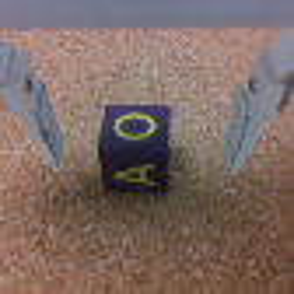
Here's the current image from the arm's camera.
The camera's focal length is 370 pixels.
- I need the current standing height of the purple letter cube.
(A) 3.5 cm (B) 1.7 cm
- A
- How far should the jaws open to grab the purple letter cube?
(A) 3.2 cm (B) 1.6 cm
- A
